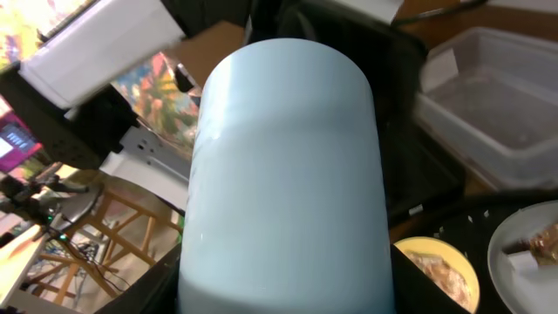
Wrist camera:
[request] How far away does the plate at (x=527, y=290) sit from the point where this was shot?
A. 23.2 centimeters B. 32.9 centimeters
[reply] B
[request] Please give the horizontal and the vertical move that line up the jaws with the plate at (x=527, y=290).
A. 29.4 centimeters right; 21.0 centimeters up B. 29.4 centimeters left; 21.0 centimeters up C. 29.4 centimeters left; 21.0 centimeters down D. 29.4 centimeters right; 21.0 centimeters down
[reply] D
